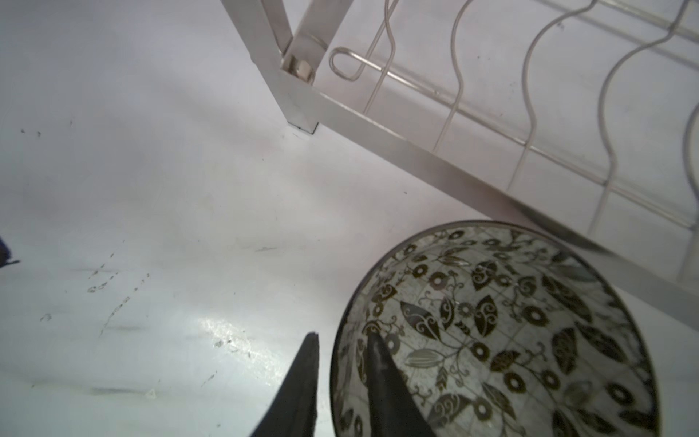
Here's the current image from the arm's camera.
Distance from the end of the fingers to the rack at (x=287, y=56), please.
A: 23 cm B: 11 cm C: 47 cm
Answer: B
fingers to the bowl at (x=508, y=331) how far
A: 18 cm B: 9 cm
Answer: B
